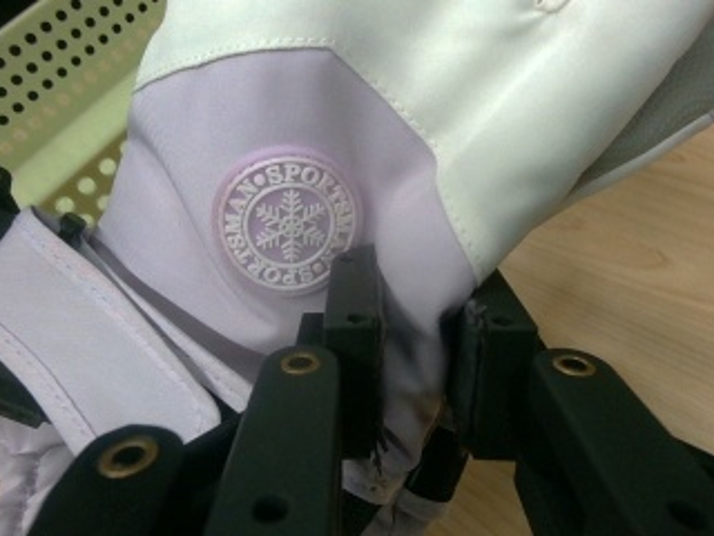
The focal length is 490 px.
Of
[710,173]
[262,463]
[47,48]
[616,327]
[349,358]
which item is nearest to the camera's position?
[262,463]

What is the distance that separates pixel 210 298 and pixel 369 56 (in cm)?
5.3

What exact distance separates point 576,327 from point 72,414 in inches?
8.11

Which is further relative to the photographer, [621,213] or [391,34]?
[621,213]

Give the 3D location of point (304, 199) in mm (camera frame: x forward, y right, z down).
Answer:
(89, -10, -12)

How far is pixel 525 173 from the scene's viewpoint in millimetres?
80

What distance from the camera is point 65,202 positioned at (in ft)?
0.832

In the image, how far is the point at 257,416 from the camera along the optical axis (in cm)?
6.0

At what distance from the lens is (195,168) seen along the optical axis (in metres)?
0.090

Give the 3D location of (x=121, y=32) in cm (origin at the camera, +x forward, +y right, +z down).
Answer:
(42.0, -20.4, -20.5)

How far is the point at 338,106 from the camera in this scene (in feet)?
0.280

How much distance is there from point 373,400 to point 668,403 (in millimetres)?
179

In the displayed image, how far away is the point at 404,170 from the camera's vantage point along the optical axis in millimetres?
88

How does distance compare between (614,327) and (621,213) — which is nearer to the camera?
(614,327)

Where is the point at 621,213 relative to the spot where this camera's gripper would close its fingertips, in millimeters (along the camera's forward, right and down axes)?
(136, 127, -35)

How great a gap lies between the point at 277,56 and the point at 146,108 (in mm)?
28

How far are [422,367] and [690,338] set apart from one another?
17.9cm

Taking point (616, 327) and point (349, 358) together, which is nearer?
point (349, 358)

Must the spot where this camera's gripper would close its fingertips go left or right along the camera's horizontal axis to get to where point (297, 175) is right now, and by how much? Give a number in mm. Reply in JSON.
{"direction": "left", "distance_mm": 20}

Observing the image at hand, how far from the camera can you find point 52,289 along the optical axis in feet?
0.334

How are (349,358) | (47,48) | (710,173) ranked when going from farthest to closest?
(47,48)
(710,173)
(349,358)

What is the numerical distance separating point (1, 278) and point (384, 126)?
0.094 m

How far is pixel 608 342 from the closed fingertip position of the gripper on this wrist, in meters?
0.150

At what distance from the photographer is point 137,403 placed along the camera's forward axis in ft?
0.290

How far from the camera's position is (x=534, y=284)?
24.0 cm

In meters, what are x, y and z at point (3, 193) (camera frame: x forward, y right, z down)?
(0.137, -0.100, -0.021)

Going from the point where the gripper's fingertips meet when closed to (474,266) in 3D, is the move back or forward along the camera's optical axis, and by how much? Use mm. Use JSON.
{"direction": "back", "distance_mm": 28}
